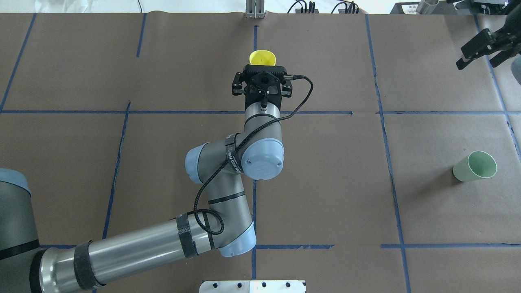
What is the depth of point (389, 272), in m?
0.74
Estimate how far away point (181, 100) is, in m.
0.91
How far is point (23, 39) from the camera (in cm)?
98.4
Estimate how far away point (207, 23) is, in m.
1.02
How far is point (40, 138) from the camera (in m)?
0.86
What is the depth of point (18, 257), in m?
0.45
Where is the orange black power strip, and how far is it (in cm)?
(299, 7), 114.9 cm
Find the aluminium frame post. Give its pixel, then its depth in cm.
(254, 9), 99.1 cm
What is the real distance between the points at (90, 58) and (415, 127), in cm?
109.2
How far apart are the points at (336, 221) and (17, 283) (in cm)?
67.5
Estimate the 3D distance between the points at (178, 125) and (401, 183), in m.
0.69
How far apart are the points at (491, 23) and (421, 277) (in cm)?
93.7
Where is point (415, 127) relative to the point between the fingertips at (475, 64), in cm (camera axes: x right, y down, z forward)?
-1.3, 13.0, 23.0
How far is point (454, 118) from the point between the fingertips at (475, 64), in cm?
28.7
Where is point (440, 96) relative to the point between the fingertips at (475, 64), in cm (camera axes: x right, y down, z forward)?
9.0, 2.4, 27.3
